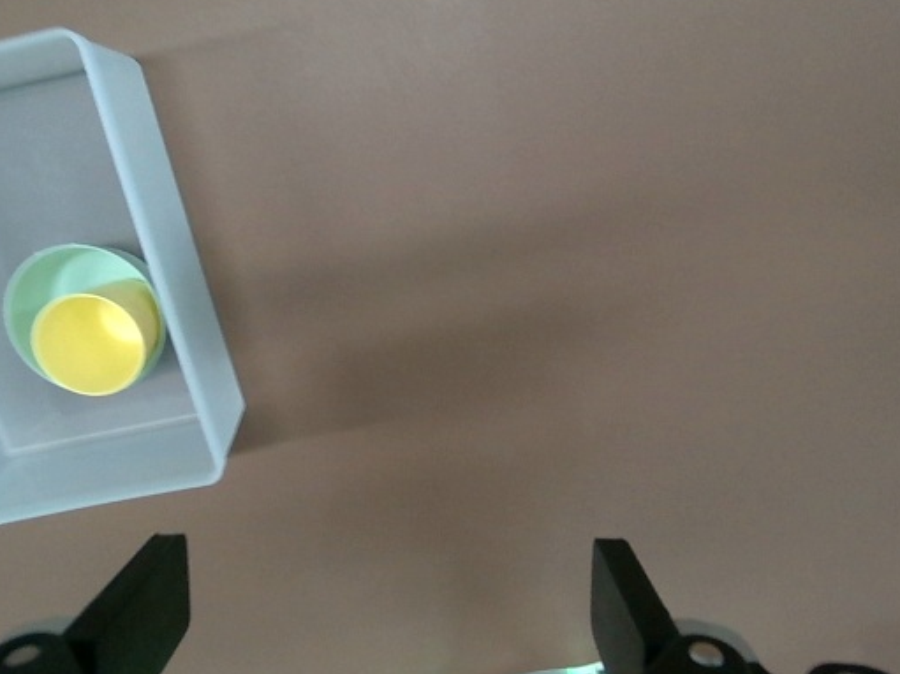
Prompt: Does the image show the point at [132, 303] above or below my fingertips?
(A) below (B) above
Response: B

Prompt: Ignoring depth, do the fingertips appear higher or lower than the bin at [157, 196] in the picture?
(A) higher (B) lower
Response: B

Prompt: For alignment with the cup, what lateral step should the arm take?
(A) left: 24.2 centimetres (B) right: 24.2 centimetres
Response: A

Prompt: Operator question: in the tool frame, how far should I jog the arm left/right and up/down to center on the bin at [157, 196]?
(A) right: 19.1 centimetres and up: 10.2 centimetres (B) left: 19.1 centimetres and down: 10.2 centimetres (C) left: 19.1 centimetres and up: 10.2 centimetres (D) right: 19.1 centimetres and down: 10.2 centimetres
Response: C

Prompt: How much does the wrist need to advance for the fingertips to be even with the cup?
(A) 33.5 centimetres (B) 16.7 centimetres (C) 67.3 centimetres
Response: A

